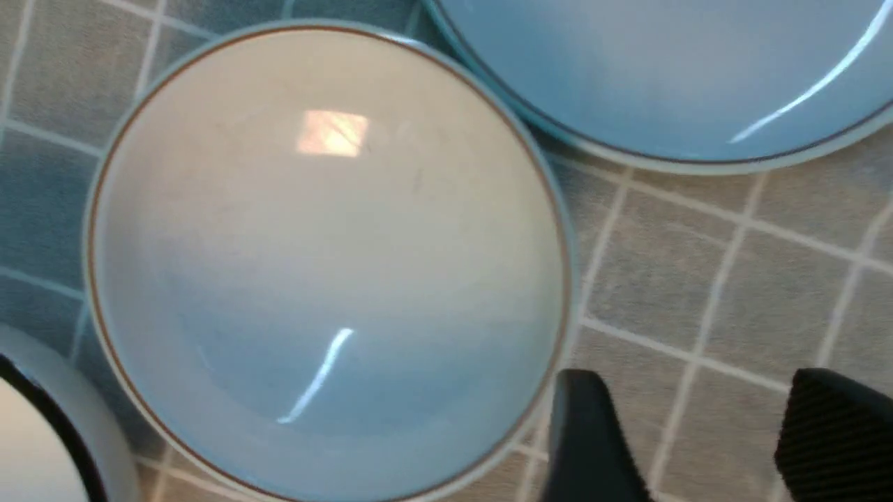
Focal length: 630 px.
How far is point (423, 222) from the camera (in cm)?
20.0
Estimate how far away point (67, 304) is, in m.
0.203
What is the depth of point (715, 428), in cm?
20.4
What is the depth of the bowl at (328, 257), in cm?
18.6
